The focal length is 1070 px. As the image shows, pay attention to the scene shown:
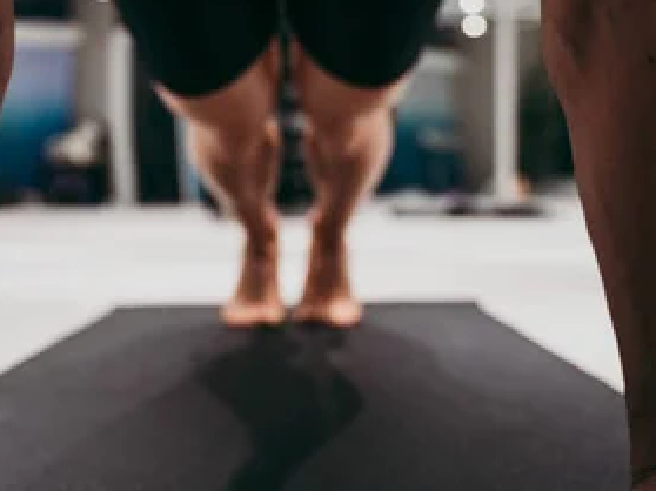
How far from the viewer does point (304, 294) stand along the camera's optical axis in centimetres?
246

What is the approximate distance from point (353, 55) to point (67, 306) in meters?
1.50

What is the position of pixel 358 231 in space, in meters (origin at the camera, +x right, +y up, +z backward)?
(0.18, 0.09, -6.67)

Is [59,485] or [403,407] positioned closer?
[59,485]

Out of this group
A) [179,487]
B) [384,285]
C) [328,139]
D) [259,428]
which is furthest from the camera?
[384,285]

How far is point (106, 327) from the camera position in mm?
2327

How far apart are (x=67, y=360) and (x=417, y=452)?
868 millimetres

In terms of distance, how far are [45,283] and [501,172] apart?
673cm

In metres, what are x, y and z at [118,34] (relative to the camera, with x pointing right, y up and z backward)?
(-2.56, 2.59, -12.99)

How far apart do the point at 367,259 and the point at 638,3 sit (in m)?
3.80

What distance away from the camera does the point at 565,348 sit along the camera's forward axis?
2.28 m

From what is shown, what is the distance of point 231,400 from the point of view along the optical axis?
159 cm

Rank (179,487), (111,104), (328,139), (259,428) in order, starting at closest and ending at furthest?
(179,487)
(259,428)
(328,139)
(111,104)

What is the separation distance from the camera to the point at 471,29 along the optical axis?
551 inches

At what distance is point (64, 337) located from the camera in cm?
224

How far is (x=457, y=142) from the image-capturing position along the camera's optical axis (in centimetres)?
1430

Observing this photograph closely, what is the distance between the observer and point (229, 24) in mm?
1716

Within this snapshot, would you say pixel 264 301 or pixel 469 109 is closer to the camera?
pixel 264 301

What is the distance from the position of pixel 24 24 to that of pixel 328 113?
1178 centimetres

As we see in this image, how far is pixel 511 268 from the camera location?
13.6 ft

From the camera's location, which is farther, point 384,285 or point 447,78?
point 447,78

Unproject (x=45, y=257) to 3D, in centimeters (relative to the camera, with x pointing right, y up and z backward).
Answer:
(-130, -5, -485)

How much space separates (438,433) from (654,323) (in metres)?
0.57
